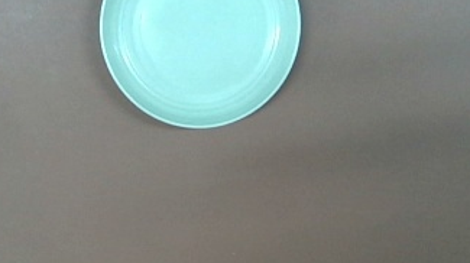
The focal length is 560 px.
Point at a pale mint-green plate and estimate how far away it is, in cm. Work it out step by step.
Location: (201, 7)
Edges: (100, 26), (300, 26)
Span in pixels = 300 - 100 = 200 px
Actual span ≈ 19.8 cm
Depth = focal length · actual span / span in pixels = 560 · 19.8 / 200 = 55.4 cm
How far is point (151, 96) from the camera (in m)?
0.58
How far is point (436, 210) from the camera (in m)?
0.62
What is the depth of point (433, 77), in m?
0.59
